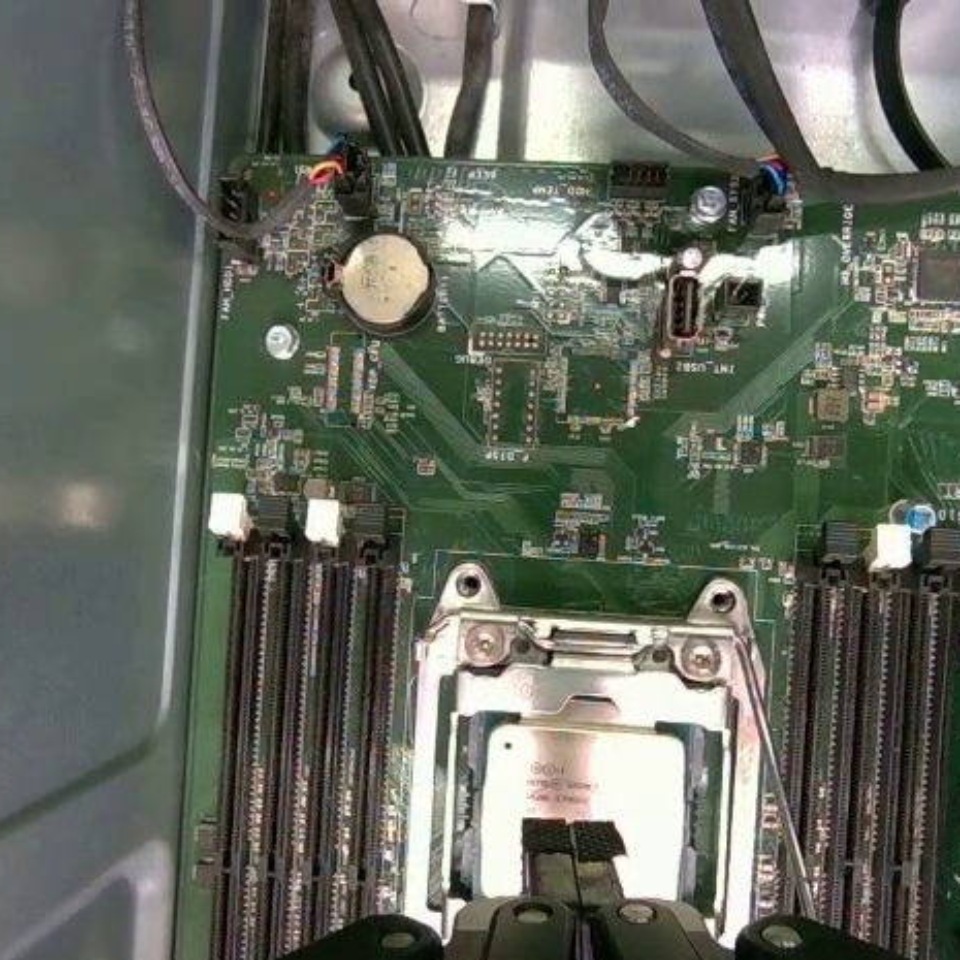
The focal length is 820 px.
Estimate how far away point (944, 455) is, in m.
0.177
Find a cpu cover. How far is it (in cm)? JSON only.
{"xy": [581, 657], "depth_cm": 17.5}
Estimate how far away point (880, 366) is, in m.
0.179
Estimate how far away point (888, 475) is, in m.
0.178
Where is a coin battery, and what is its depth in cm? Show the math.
Position in the image: (389, 279)
Edge pixels: (353, 240), (417, 321)
Size in the image = √((417 − 353)² + (321 − 240)²) = 103 px
Actual size ≈ 2.3 cm
Distance = focal length × actual size ÷ size in the image = 820 × 2.3 ÷ 103 = 18.3 cm
